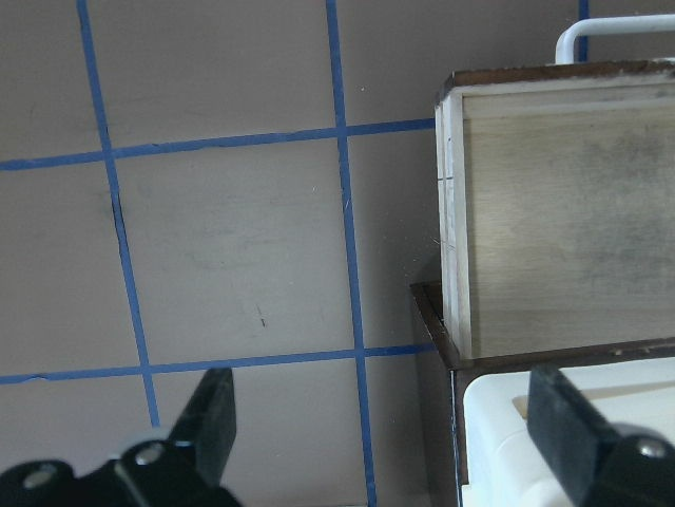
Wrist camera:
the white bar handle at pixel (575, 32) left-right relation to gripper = right
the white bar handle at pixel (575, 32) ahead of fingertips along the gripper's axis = 21.5 centimeters
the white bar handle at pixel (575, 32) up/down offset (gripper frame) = 14.9 centimeters up
